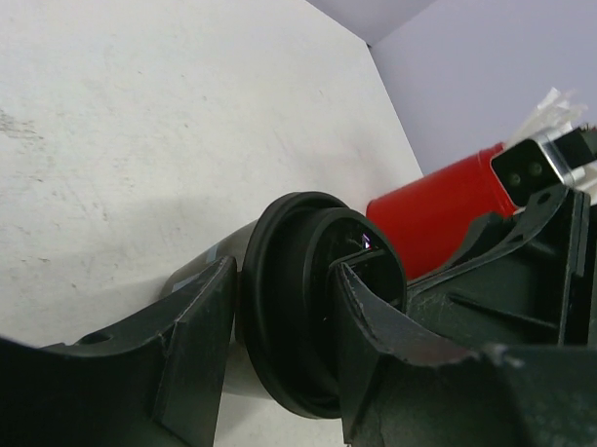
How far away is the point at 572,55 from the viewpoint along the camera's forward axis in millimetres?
592

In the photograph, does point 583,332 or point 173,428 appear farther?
point 583,332

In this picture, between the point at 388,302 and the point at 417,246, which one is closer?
the point at 388,302

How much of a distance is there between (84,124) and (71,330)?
4.27 inches

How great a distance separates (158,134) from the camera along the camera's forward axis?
24.0cm

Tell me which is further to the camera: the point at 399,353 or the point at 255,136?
the point at 255,136

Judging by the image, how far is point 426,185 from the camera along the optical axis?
1.323 ft

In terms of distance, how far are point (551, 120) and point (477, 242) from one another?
0.169m

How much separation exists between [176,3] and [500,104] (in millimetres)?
571

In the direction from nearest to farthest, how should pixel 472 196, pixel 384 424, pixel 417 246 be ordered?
1. pixel 384 424
2. pixel 472 196
3. pixel 417 246

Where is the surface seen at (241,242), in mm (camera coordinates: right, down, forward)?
(-23, 8, 154)

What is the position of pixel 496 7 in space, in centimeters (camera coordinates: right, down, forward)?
(33.4, -36.6, 64.8)

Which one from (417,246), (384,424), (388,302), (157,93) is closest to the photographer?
(384,424)

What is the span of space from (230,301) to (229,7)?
0.331m

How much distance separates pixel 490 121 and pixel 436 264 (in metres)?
0.396

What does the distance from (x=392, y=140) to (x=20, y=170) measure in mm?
516

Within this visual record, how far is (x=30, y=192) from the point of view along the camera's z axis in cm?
17.1

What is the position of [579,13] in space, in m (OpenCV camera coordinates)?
(0.425, -0.318, 0.581)

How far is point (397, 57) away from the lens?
2.491 ft

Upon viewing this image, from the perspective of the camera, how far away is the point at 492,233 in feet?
0.772

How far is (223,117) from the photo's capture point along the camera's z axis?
11.69 inches

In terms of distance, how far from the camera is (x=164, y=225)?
0.220m

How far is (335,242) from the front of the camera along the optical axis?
149 millimetres
